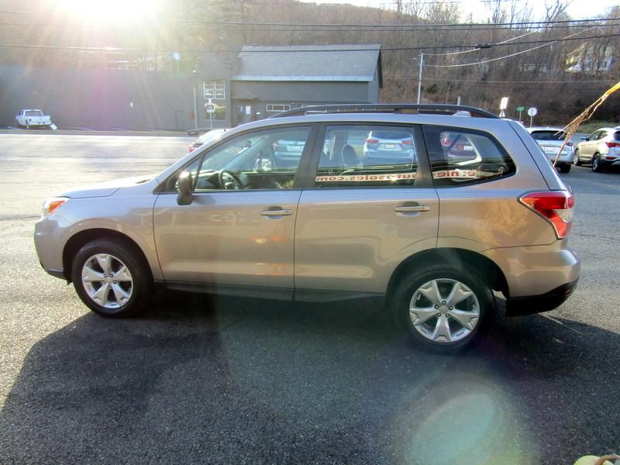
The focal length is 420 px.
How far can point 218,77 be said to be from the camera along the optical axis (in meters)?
41.2

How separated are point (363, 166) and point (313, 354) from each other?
154 cm

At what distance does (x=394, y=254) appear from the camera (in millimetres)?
3195

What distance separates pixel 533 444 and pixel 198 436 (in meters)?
1.90

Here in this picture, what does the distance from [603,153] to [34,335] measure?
1821 centimetres

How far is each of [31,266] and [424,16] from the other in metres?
59.9

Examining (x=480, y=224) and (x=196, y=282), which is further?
(x=196, y=282)

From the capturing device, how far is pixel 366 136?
11.1 feet

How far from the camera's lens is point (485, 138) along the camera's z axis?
10.5ft

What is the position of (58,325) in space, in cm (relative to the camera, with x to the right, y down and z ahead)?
(-220, 81, 364)

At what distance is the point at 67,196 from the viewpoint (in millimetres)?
3812

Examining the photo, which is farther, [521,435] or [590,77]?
[590,77]

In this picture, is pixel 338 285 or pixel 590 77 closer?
pixel 338 285

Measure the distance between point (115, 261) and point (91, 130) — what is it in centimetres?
4433

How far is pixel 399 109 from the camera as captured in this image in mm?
3406

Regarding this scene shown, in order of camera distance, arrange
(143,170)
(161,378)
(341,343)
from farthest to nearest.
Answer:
(143,170), (341,343), (161,378)

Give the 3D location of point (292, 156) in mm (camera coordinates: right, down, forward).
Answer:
(-147, -644, 3510)

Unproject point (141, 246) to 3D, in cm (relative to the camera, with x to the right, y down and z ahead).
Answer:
(-148, 13, 364)

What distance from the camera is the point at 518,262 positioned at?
10.1ft

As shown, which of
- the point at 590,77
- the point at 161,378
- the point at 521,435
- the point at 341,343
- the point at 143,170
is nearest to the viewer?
the point at 521,435

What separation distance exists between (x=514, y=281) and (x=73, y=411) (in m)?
3.13

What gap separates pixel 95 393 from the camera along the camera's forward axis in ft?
8.98

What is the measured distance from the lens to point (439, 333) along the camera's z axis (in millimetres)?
3219
